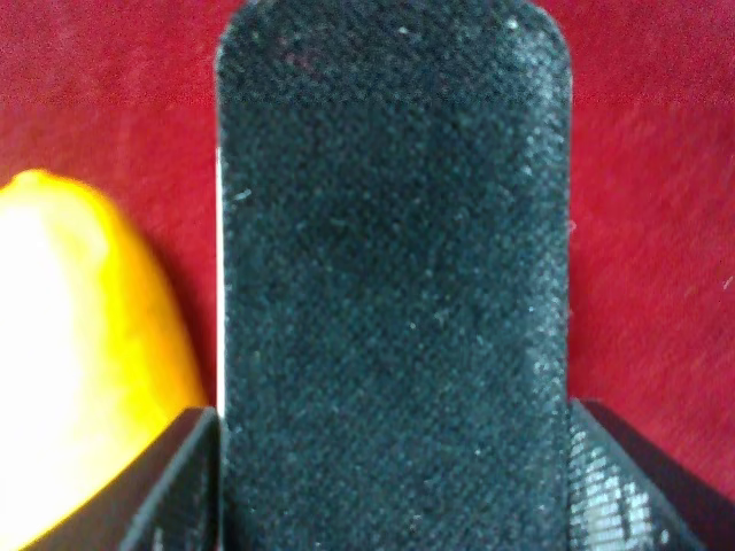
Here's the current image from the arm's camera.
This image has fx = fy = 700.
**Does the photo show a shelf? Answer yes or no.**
no

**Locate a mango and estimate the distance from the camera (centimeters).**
column 80, row 344, 15.9 cm

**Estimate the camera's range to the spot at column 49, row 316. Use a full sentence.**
The depth at the spot at column 49, row 316 is 15.7 cm.

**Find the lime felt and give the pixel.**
The camera can't see the lime felt from here.

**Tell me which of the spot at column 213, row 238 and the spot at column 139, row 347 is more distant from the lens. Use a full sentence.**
Of the spot at column 213, row 238 and the spot at column 139, row 347, the more distant from the viewpoint is the spot at column 213, row 238.

